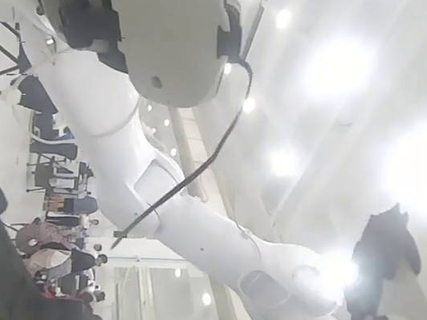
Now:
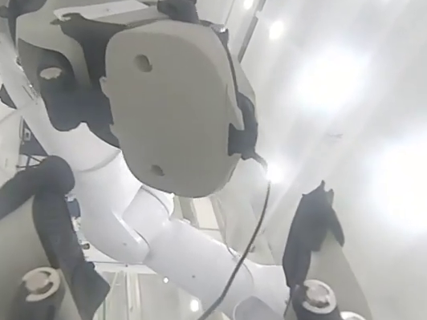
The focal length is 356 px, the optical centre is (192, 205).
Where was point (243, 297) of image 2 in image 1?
[249, 270]
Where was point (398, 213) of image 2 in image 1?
[411, 201]
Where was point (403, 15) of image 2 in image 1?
out of view
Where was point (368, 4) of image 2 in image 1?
out of view
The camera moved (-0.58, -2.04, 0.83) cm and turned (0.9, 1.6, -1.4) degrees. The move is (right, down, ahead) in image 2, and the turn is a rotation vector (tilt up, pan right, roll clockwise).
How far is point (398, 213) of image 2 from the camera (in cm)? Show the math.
Same point in image 1: (411, 201)
Lens distortion: small
With the camera's turn undone = (411, 201) rotated by (-0.9, -1.6, 1.4) degrees = (398, 212)
Disparity in y = 212 - 213 = -1 px, too small to triangulate
Depth by eye ~ 423.3 cm
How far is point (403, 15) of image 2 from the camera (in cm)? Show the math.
Same point in image 1: out of view, so can't triangulate
Depth by eye ~ 434.0 cm
